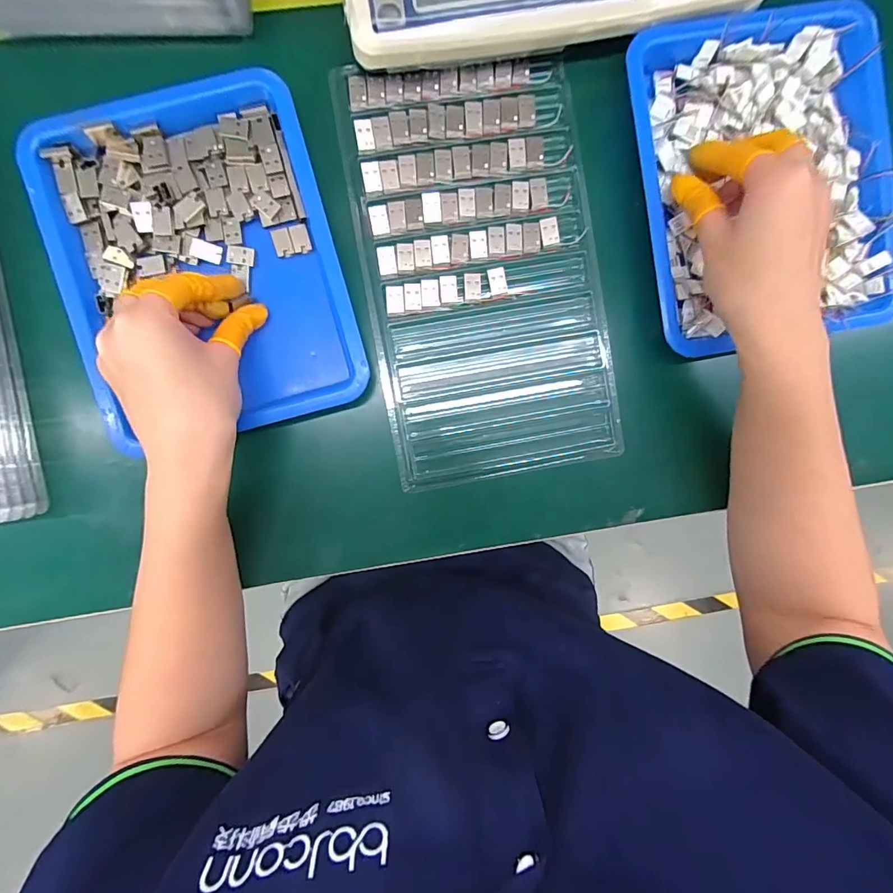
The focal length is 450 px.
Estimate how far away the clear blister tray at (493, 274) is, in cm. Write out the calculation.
Endpoints: (446, 69), (513, 473)
Real size ≈ 29.2 cm
Apparent size = √((513 − 446)² + (473 − 69)²) = 410 px
Depth = focal length × real size / apparent size = 450 × 29.2 / 410 = 32.0 cm
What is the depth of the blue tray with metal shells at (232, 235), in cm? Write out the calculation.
Endpoints: (150, 91), (247, 431)
Real size ≈ 23.0 cm
Apparent size = √((247 − 150)² + (431 − 91)²) = 354 px
Depth = focal length × real size / apparent size = 450 × 23.0 / 354 = 29.2 cm
